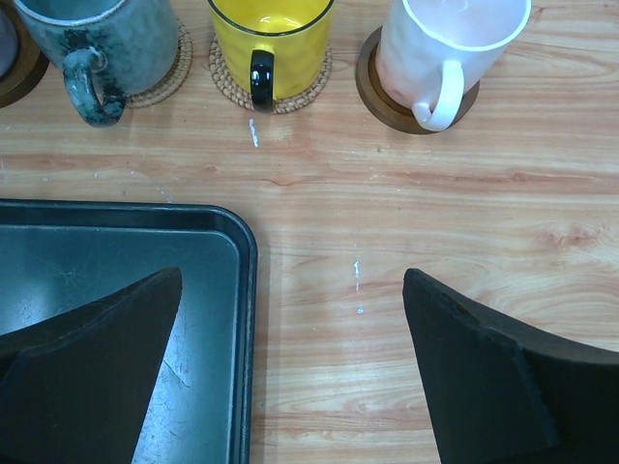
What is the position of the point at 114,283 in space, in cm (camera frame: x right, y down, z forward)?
(-14.7, 4.2, 28.6)

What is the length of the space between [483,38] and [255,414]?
32.3 centimetres

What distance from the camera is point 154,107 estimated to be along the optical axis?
12.52 inches

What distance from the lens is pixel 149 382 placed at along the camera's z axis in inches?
4.80

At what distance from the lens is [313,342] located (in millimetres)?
286

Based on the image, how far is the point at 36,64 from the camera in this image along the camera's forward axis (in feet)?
1.01

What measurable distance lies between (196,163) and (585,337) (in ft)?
1.13

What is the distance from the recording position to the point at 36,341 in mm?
76

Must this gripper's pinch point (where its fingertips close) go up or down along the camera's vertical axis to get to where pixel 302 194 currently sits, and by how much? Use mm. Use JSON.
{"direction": "up", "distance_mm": 48}

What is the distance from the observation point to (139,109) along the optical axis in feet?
1.04

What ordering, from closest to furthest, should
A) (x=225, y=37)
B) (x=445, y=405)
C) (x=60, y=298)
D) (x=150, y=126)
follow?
1. (x=445, y=405)
2. (x=225, y=37)
3. (x=60, y=298)
4. (x=150, y=126)

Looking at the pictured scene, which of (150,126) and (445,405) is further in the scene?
(150,126)

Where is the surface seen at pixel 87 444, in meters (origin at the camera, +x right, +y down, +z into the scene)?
(-0.052, 0.051, 0.088)

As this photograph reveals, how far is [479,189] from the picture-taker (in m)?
0.32

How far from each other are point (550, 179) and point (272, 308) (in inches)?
10.40

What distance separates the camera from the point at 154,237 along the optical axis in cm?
29.5

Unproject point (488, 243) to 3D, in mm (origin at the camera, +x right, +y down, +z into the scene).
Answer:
(151, 11, 310)

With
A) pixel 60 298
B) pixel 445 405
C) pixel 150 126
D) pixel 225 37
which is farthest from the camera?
pixel 150 126

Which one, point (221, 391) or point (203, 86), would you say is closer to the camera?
point (221, 391)

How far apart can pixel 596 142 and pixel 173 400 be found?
416 mm

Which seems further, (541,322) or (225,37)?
(541,322)

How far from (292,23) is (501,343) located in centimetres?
31.9

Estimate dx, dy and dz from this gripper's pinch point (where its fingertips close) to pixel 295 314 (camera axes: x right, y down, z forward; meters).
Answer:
(-0.002, 0.046, 0.141)

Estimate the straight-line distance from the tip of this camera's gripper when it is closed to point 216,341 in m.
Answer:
0.16

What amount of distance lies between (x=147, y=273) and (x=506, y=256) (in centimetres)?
28.9

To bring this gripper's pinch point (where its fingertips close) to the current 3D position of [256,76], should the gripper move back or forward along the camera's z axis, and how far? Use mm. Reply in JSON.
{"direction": "forward", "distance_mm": 87}

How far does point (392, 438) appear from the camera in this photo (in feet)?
0.90
